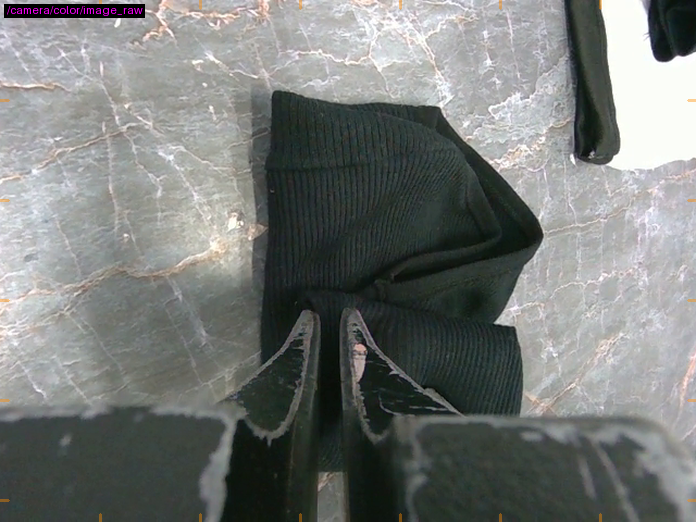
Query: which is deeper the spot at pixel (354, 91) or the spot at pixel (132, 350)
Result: The spot at pixel (354, 91)
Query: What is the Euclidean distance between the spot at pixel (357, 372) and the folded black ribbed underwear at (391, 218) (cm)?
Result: 8.3 centimetres
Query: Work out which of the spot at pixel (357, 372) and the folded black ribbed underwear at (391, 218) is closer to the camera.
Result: The spot at pixel (357, 372)
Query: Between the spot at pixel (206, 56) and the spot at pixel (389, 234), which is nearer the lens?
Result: The spot at pixel (206, 56)
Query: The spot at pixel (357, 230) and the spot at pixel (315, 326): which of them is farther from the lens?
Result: The spot at pixel (357, 230)
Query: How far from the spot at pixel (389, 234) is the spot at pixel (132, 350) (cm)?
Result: 9.2 centimetres
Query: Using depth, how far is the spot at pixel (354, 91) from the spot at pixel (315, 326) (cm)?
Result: 8.4 centimetres
